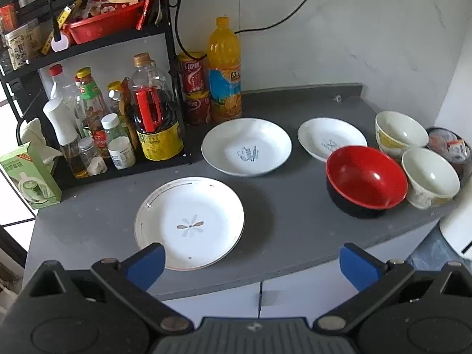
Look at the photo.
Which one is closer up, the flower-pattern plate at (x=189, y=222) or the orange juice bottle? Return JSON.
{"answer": "flower-pattern plate"}

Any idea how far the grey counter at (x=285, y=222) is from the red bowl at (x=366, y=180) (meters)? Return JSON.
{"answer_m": 0.203}

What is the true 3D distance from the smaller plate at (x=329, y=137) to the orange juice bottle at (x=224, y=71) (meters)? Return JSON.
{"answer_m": 0.316}

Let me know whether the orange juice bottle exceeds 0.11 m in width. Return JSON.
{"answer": false}

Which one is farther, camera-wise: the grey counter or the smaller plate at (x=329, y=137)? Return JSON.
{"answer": "smaller plate"}

